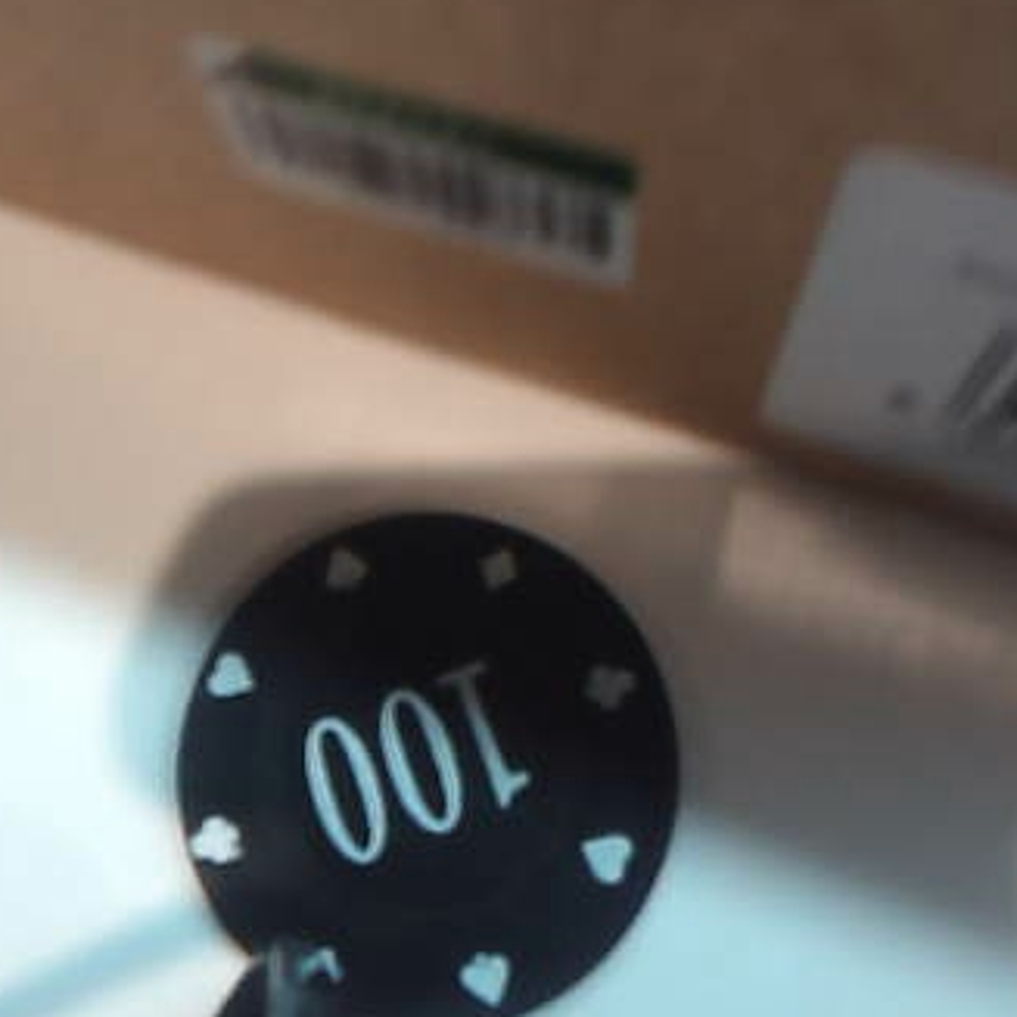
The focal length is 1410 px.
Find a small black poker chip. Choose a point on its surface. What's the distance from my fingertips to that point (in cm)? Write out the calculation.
Where the fingertips would meet: pixel (287, 975), depth: about 9.6 cm
Small black poker chip: pixel (433, 738), depth: about 10.8 cm
Forward = object depth - fingertip depth = 10.8 - 9.6 = 1.2 cm
Right of the fingertips: about 1.0 cm
Down from the fingertips: about -1.3 cm
Distance = sqrt(forward^2 + right^2 + down^2) = sqrt(1.2^2 + 1.0^2 + (-1.3)^2) = 2.0 cm
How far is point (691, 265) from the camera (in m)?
0.084
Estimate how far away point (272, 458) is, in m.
0.117
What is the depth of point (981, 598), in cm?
10.7
